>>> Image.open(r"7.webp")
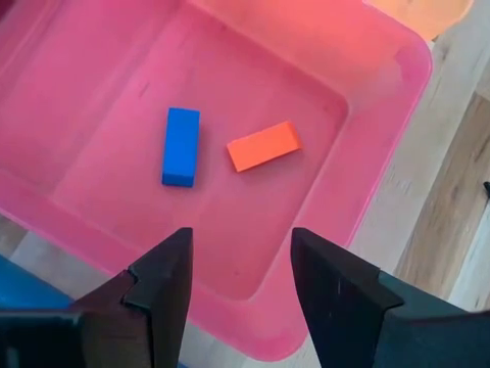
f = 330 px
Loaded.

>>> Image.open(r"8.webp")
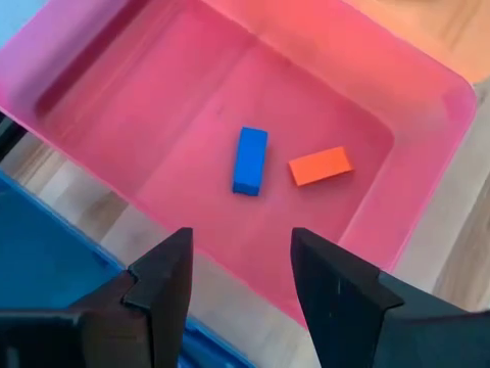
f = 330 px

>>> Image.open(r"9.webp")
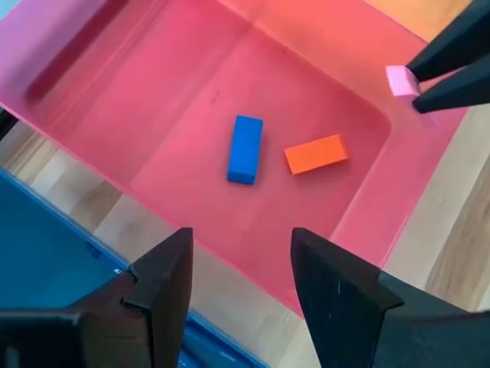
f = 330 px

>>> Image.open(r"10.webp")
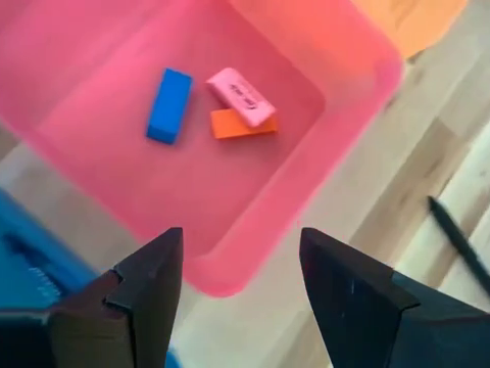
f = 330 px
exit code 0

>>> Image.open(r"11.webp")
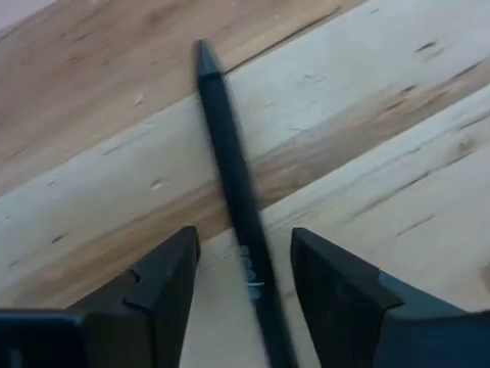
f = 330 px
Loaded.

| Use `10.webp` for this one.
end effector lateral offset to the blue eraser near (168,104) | 4.4 cm left. |
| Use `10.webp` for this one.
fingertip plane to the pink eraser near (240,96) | 14.4 cm. |
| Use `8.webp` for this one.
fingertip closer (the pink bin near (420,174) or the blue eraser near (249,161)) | The blue eraser. |
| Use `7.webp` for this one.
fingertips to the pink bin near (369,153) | 11.3 cm. |
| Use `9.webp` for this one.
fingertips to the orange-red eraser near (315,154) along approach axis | 14.3 cm. |
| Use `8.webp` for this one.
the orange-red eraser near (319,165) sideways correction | 6.6 cm right. |
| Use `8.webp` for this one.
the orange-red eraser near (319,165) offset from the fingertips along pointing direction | 14.3 cm. |
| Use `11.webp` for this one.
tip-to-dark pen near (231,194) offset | 0.6 cm left, 1.7 cm up, 0.2 cm forward. |
